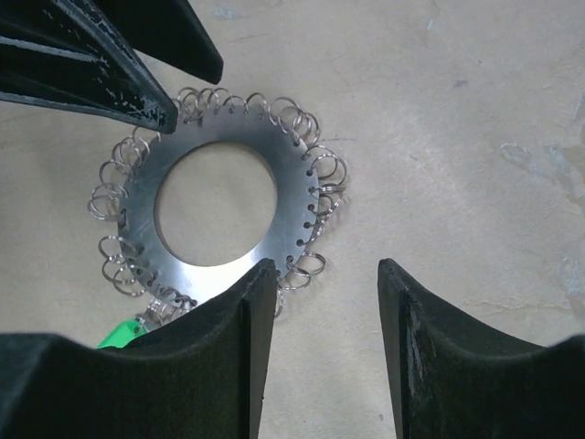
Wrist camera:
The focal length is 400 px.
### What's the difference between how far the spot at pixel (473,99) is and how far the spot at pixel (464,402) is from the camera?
199mm

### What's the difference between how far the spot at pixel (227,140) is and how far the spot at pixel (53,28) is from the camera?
130mm

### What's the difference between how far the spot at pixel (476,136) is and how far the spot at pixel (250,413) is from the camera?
144mm

